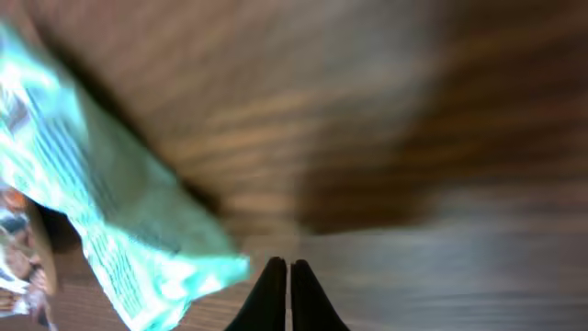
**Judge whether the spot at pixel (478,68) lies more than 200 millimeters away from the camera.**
no

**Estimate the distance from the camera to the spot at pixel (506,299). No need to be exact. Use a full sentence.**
The depth of the spot at pixel (506,299) is 90 millimeters.

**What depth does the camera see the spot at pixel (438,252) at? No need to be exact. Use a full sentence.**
The camera is separated from the spot at pixel (438,252) by 92 millimeters.

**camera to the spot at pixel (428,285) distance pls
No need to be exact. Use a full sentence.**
From the viewpoint of this photo, the spot at pixel (428,285) is 99 millimeters away.

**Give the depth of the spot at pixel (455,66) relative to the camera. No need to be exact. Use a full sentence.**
The z-distance from the camera to the spot at pixel (455,66) is 71 millimeters.

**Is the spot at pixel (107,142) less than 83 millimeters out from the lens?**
no

